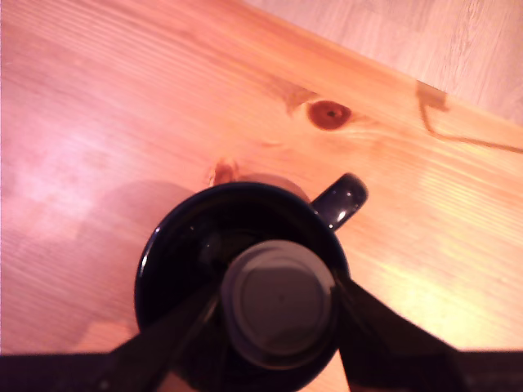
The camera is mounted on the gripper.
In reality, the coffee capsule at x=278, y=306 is 3.2 cm wide.
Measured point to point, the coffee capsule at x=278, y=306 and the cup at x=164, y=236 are 6.0 cm apart.
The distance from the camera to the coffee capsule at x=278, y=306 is 10.3 cm.
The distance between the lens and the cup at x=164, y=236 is 14.2 cm.
